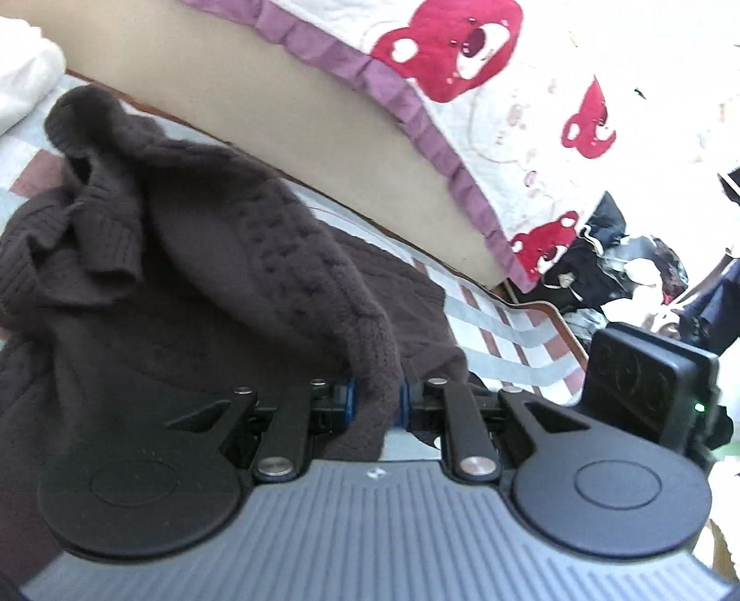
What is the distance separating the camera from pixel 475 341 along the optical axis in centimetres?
68.6

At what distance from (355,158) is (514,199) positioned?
0.305 meters

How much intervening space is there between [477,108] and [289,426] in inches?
19.81

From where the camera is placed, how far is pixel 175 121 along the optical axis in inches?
14.89

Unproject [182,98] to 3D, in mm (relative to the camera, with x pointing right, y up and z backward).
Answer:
(-252, 271, -352)

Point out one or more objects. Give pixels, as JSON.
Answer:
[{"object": "striped bedsheet", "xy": [504, 333]}, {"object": "dark brown cable-knit sweater", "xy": [194, 259]}]

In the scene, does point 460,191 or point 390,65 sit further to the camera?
point 460,191

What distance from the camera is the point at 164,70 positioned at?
0.313 meters

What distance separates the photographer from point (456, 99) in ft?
1.373

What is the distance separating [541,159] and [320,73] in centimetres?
39.8

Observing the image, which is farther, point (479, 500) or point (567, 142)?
point (567, 142)

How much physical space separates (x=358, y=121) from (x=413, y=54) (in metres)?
0.124

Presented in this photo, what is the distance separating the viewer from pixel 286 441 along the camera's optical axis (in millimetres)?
75

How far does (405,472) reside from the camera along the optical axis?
66 mm

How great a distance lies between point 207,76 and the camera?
1.112 ft

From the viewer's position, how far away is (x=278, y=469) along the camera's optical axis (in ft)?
0.211

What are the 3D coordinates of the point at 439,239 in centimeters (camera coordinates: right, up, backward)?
(12.3, 11.9, -63.9)

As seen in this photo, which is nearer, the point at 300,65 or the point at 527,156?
the point at 300,65
